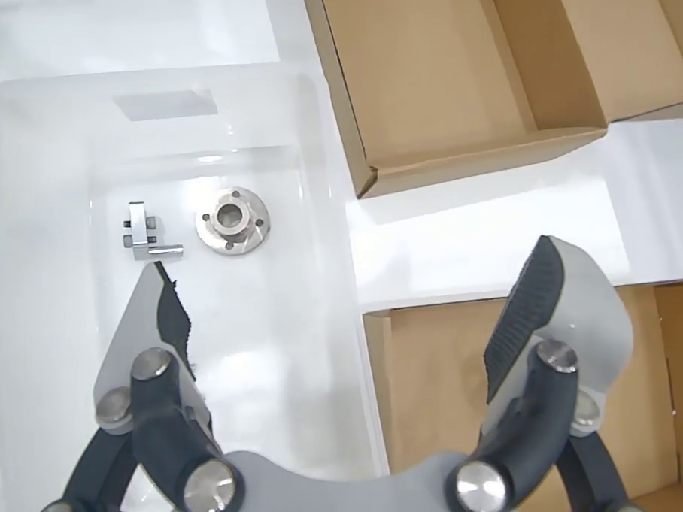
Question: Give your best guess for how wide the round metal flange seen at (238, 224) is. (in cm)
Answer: 5.4 cm

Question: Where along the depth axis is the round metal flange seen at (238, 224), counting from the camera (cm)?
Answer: 27.8 cm

